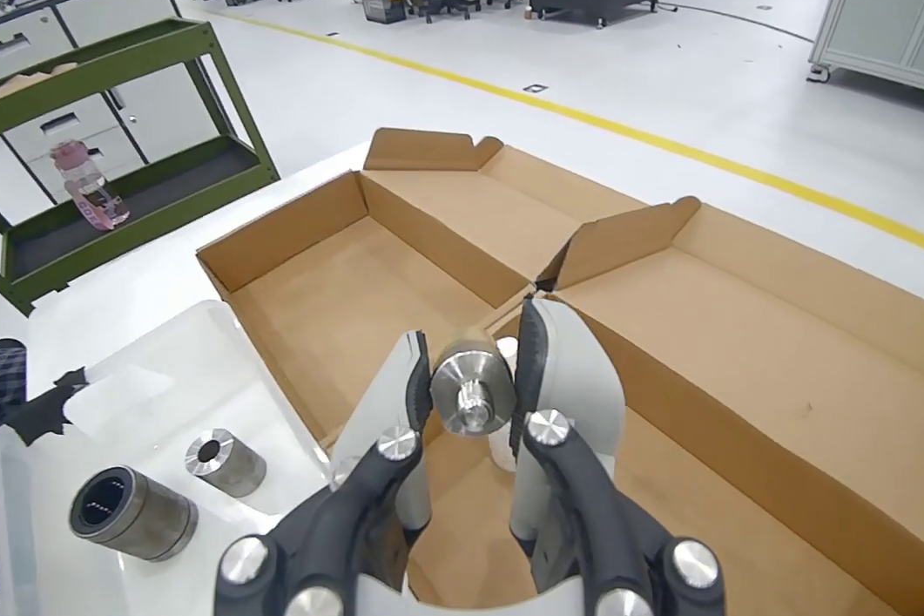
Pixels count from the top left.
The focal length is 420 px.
- What's the camera depth reading for the polished steel cylinder (cm)? No need to be exact.
- 11 centimeters.
- The brushed steel bushing — how wide is it in reality (cm)? No need to be exact.
- 4 centimeters.
- How wide is the dark metal bearing, so I know how far to open the claw (cm)? No need to be exact.
- 5 centimeters.
- Guess the length of the brushed steel bushing. [cm] No need to be exact.
- 6 centimeters.
- Let me know the length of the dark metal bearing. [cm] No need to be exact.
- 8 centimeters.
- what is distance of the brushed steel bushing to the camera
[cm] No need to be exact.
- 30 centimeters.
